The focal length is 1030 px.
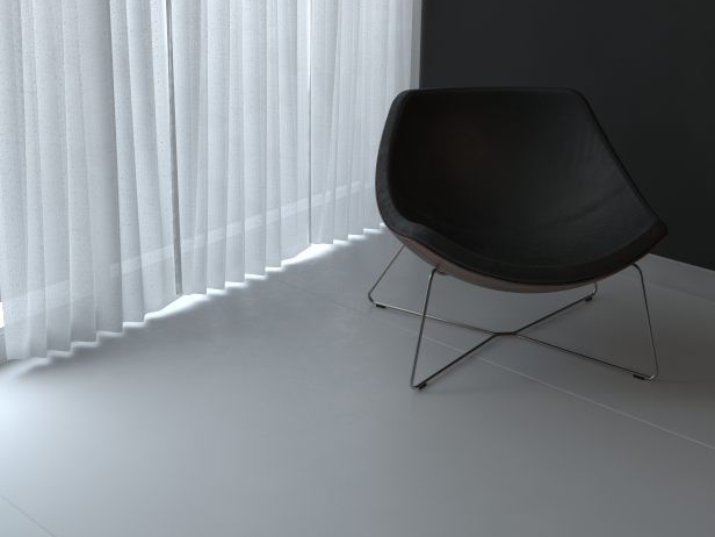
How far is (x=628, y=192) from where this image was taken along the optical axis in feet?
9.92

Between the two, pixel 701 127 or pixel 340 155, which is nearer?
pixel 701 127

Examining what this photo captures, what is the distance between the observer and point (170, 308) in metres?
3.29

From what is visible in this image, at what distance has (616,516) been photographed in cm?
235

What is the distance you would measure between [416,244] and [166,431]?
31.1 inches

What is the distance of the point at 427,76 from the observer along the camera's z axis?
12.9ft

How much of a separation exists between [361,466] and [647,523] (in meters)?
0.65

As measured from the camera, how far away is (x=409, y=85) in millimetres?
3847

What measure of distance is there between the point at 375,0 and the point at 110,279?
1.41 meters

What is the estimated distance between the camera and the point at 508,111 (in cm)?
325

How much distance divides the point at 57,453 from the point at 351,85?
1.70m

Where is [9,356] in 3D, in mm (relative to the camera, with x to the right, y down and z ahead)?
(-964, 242, 2850)

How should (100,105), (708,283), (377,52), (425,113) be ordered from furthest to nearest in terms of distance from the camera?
1. (377,52)
2. (708,283)
3. (425,113)
4. (100,105)

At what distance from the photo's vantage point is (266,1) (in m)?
3.16

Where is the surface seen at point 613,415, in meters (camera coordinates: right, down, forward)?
(0.66, 0.37, 2.74)

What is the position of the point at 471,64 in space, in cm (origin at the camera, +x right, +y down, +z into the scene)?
(43, -76, 377)

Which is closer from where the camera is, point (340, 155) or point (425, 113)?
point (425, 113)

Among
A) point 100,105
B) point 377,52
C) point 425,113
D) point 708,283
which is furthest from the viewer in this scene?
point 377,52

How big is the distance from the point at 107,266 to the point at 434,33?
1.59 metres

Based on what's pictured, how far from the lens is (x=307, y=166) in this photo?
3582 millimetres

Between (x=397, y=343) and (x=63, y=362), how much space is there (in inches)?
38.2

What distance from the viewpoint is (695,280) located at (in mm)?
3439

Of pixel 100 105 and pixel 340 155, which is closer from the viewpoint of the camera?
pixel 100 105
